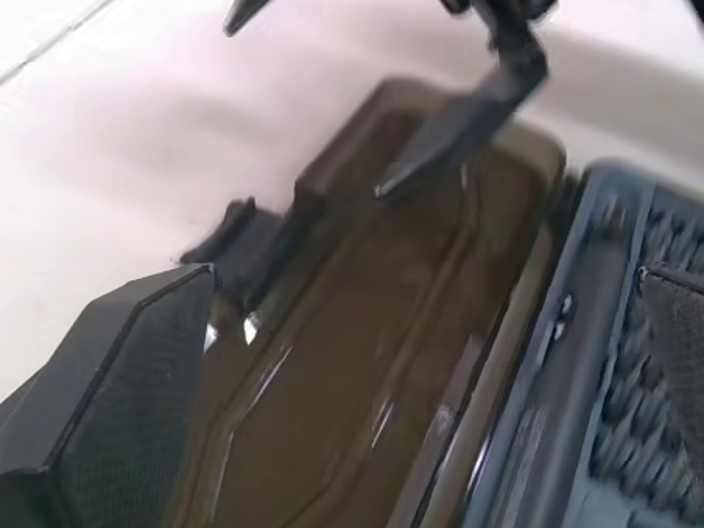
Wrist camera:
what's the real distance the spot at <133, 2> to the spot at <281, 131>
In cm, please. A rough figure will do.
around 11cm
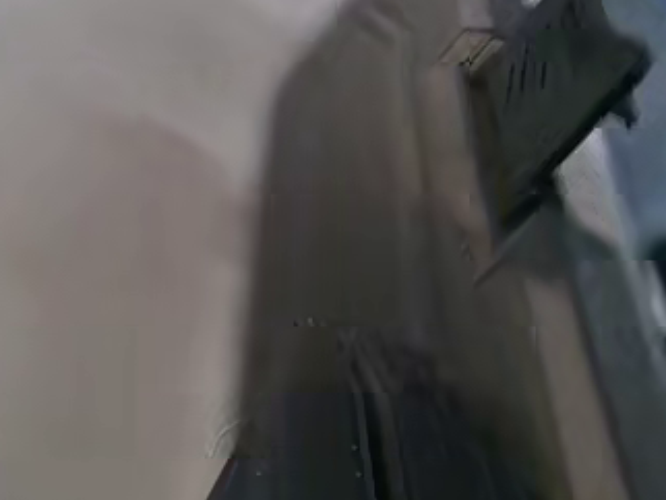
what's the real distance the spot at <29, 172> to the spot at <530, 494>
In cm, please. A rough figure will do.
around 16cm
